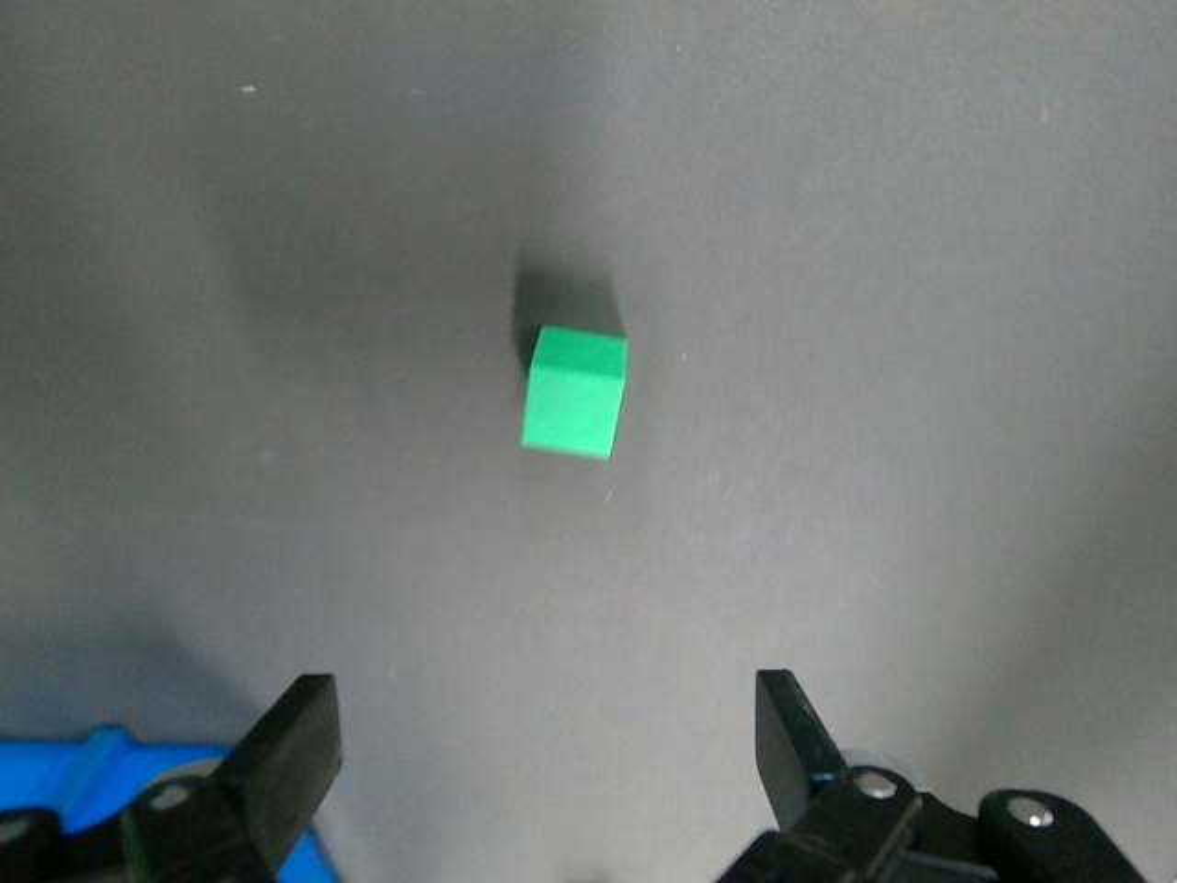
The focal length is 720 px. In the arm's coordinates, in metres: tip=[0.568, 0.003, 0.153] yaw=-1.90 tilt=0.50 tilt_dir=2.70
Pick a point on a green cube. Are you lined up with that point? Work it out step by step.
Green cube: at (574, 390)
Where the gripper would land: (584, 434)
Gap right in the image ≈ -0.003 m
Gap up in the image ≈ 0.017 m
Image right, in the arm's axes = (cos(yaw), sin(yaw)) = (cos(-1.90), sin(-1.90)) = (-0.323, -0.946)
Image up, in the arm's axes = (-sin(yaw), cos(yaw)) = (0.946, -0.323)
Move = gap right × image right + gap up × image up = -0.003 × (-0.323, -0.946) + 0.017 × (0.946, -0.323) = (0.017, -0.003) m
Target = tip + move = (0.568, 0.003) + (0.017, -0.003) = (0.585, 0.000) m
Length of the move = √(0.017² + (-0.003)²) = 0.017 m
Lined up (within 0.02 m)? 0.017 < 0.02, so yes
